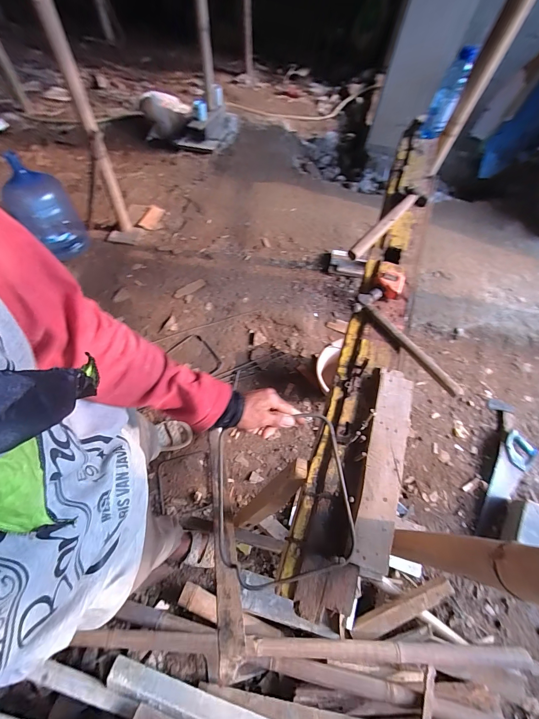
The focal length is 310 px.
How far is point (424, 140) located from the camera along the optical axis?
3.467ft

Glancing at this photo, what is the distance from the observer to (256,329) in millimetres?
1664

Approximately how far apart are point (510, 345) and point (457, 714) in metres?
1.54

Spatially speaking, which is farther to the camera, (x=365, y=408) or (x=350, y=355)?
(x=350, y=355)

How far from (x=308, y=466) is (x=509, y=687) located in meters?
1.26

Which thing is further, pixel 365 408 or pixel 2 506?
pixel 365 408

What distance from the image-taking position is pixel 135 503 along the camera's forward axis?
0.45 m

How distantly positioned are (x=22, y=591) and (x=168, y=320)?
1550mm

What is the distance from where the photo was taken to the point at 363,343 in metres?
0.65

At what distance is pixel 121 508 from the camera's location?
0.36 m

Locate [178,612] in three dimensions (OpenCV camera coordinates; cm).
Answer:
(-31.5, 87.9, 109.0)

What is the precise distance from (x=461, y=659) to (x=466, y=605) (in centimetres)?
22.7

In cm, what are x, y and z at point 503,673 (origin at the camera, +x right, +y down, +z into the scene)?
(77.6, 104.1, 103.9)

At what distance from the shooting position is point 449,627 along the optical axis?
1.13m

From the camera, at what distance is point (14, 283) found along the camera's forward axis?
10.22 inches

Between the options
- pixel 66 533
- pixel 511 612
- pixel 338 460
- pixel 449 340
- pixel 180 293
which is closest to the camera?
pixel 66 533

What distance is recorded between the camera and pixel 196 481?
132.5cm

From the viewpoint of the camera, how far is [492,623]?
1159mm

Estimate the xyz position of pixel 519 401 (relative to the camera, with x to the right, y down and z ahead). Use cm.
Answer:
(127.1, 21.6, 159.6)

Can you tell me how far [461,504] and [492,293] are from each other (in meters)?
1.21

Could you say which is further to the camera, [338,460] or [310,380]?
[310,380]

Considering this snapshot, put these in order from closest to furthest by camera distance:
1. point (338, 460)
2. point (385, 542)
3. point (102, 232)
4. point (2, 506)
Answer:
point (2, 506)
point (385, 542)
point (338, 460)
point (102, 232)

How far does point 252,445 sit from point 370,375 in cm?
90.2
